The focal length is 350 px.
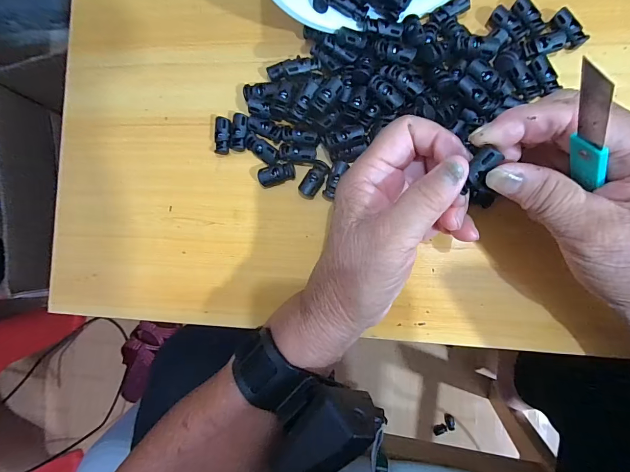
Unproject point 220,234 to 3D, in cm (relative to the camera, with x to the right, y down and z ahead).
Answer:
(-7.3, -0.1, 27.2)

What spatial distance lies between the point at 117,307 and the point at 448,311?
0.260m

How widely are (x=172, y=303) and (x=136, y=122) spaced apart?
0.151 m

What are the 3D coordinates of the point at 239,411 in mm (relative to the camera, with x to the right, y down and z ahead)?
(-46, 106, 213)

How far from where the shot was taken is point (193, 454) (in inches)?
8.48

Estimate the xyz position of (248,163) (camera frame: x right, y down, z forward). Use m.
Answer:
(-0.051, -0.057, 0.273)

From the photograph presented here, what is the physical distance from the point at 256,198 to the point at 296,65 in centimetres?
10.1

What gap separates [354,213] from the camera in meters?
0.186

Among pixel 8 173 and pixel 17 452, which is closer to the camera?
pixel 8 173

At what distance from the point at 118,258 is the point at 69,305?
57 millimetres

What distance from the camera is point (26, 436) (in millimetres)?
828

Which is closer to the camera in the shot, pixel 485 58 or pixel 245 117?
pixel 485 58

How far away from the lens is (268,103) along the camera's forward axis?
259 millimetres

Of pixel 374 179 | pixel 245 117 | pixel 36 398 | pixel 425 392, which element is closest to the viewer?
pixel 374 179

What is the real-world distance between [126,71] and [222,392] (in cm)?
26.9

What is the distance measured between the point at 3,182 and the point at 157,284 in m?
0.472

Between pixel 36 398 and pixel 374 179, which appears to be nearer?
pixel 374 179

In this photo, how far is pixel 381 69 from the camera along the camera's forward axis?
24.8cm

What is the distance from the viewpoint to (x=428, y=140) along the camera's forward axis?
19.2 centimetres

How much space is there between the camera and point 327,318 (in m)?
0.195

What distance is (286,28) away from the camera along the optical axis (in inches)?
10.70

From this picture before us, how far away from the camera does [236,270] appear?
0.880 ft

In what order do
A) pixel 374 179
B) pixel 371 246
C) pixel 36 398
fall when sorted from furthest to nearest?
pixel 36 398
pixel 374 179
pixel 371 246
